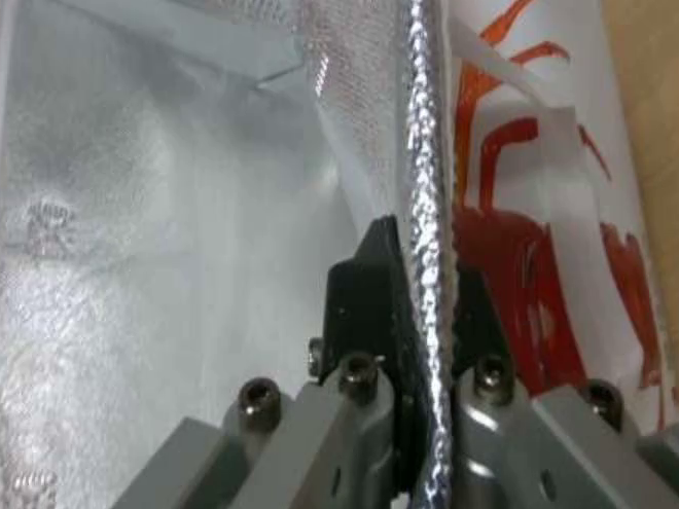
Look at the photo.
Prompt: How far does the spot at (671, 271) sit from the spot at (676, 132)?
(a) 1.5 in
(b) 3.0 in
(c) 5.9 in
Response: (b) 3.0 in

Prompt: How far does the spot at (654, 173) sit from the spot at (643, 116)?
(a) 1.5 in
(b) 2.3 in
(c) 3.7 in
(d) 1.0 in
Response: (a) 1.5 in

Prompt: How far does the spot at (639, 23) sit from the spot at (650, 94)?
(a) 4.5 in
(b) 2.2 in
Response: (b) 2.2 in

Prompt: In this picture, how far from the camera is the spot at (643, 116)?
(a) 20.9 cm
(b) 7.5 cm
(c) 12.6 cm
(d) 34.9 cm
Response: (d) 34.9 cm

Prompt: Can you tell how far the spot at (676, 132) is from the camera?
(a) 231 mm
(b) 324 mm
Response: (b) 324 mm

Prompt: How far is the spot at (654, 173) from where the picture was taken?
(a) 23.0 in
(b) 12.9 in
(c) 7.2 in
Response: (b) 12.9 in

